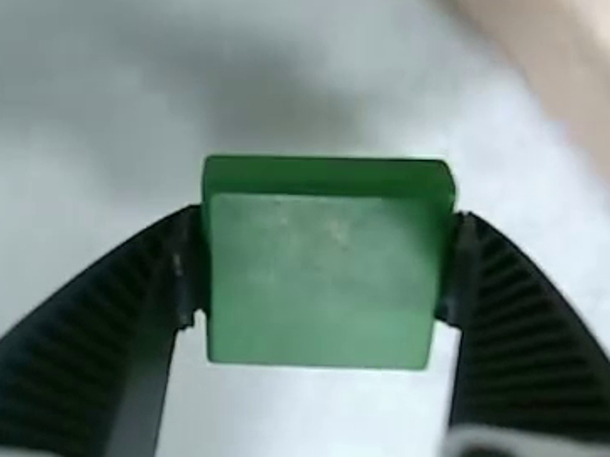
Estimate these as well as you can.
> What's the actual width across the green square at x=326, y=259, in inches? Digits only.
1.5
